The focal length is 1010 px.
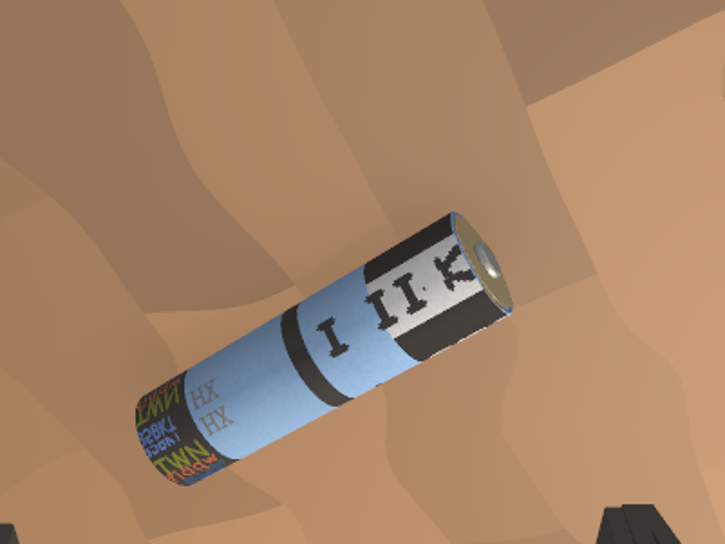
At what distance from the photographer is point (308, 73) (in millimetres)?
148

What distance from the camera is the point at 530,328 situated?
180 mm

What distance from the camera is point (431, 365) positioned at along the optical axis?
0.184 m

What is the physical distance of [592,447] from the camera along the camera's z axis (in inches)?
7.87

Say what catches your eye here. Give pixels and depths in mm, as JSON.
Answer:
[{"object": "battery", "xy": [324, 351], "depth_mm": 158}]

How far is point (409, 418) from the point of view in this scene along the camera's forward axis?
19.2 cm

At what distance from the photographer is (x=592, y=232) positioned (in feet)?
0.553

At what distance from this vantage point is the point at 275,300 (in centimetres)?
17.3

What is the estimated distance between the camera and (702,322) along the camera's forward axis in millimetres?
182
